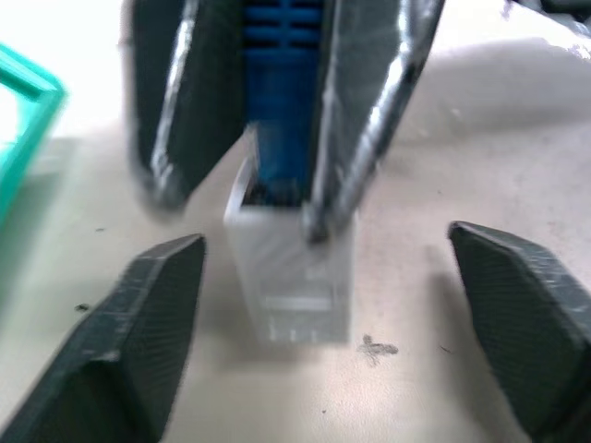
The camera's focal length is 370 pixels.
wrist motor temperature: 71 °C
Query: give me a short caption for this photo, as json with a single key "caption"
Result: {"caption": "blue ridged part meeting a small white piece between dark gripper fingers"}
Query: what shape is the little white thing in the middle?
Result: it's boxy, with a squarish open top and sides that narrow a bit toward the bottom.
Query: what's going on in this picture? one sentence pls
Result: a close-up of a blue ridged part held between dark pieces, with its end at the open top of a small white piece above a scuffed pale surface.
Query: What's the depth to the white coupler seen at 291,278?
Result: I'd say 3.0 inches.
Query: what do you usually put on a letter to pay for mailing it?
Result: a postage stamp
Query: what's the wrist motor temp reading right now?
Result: the wrist motor temperature is 71 °c.
